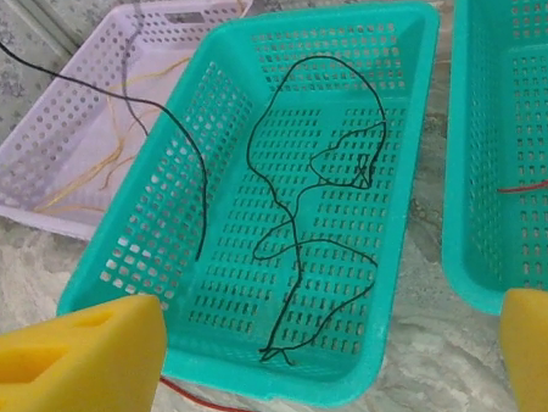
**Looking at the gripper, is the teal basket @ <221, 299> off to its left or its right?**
left

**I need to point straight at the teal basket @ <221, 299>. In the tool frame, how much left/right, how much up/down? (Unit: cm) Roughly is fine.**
10 cm to the left, 25 cm down

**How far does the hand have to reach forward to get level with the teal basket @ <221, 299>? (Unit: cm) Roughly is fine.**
26 cm

